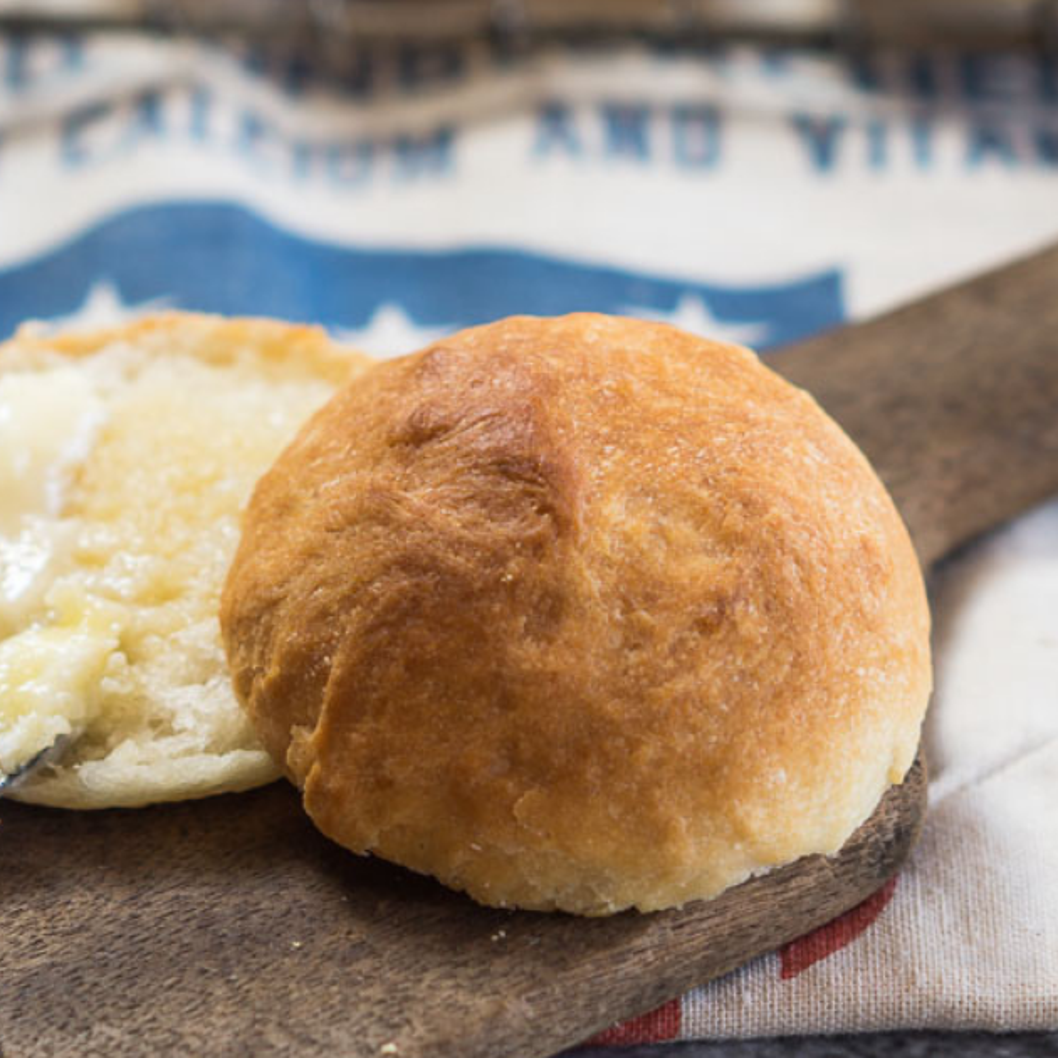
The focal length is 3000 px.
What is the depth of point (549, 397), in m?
0.368
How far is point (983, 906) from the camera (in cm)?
37.6
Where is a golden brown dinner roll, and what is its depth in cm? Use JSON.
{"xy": [576, 617], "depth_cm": 35.2}
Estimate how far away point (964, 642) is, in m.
0.429
